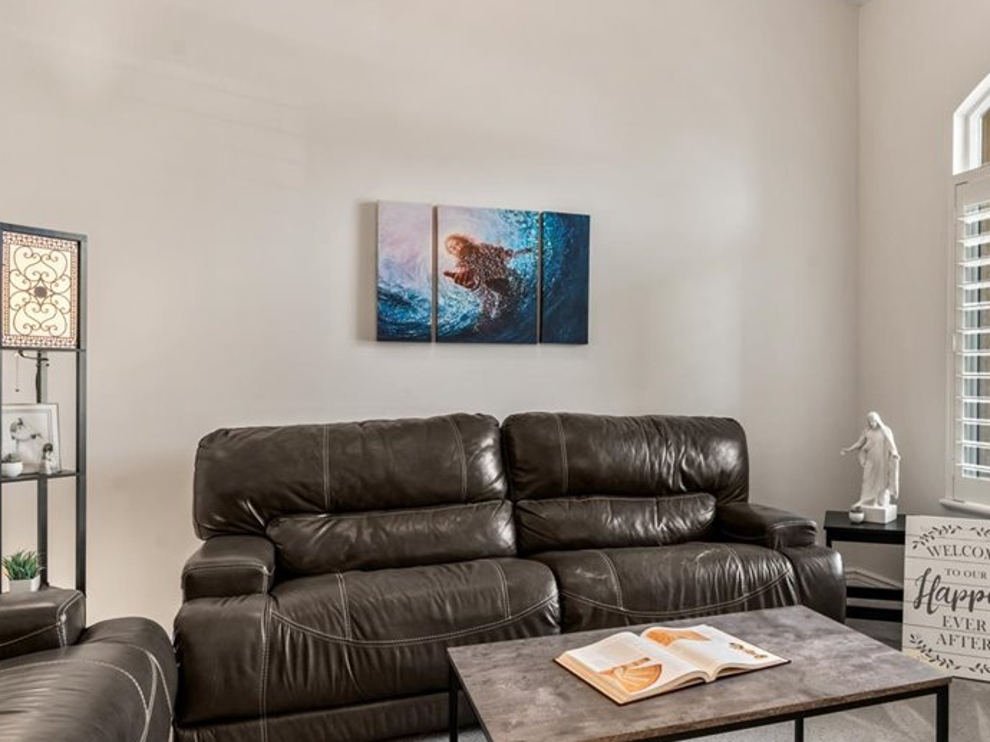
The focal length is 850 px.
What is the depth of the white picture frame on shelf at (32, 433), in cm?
274.6
